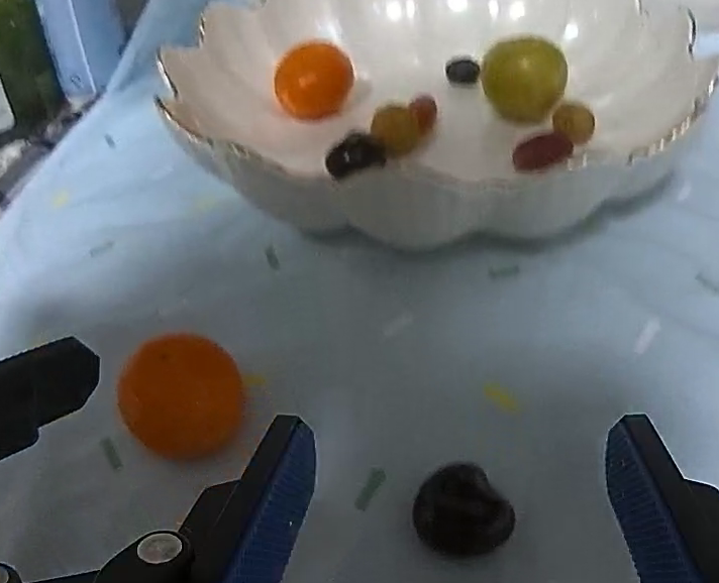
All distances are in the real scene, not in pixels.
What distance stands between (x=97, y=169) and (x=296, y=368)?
8.19 inches

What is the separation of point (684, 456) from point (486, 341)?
3.35 inches

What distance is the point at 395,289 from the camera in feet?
0.84

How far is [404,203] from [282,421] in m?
0.11

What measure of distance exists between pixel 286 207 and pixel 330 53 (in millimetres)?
135

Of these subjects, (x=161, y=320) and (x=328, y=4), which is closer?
(x=161, y=320)

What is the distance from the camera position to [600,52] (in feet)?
1.09

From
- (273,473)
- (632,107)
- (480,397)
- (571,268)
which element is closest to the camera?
(273,473)

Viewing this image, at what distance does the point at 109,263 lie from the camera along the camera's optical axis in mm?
284

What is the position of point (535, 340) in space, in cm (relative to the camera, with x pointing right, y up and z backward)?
(6.6, -1.9, -22.8)

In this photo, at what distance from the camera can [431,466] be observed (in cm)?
19.8

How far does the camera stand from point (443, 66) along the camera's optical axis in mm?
381

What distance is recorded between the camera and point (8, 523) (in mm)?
193

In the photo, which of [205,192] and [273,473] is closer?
[273,473]

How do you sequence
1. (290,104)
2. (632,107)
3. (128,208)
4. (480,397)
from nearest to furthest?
(480,397), (632,107), (128,208), (290,104)

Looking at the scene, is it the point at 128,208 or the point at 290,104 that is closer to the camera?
the point at 128,208

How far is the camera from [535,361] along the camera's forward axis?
0.727 ft

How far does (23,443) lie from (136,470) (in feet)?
0.32

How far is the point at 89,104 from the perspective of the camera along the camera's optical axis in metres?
0.41

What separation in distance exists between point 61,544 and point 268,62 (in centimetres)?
29.3

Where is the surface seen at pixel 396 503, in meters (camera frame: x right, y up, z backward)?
(0.010, -0.067, -0.189)

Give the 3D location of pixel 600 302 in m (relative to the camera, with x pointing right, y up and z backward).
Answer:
(0.096, -0.005, -0.238)

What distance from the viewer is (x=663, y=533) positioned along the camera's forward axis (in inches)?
3.16
